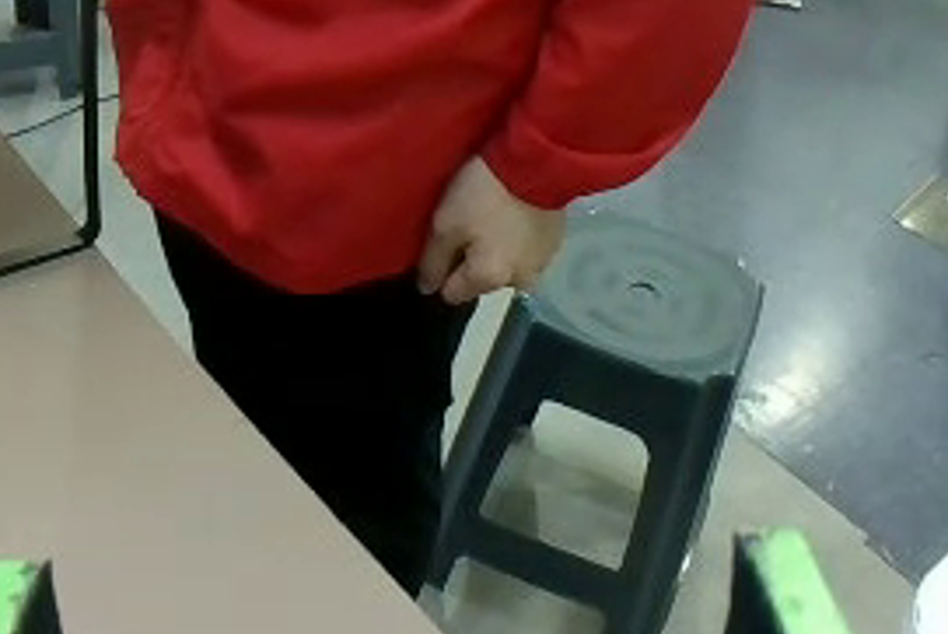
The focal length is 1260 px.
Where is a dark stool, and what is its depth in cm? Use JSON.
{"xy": [634, 338], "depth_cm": 126.5}
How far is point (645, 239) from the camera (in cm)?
141.9
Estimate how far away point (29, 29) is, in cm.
247.4
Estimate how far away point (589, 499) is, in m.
1.557
